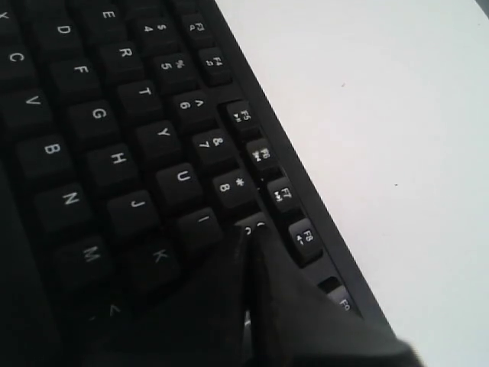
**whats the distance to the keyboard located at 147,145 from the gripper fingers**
About 5.9 cm straight-line.

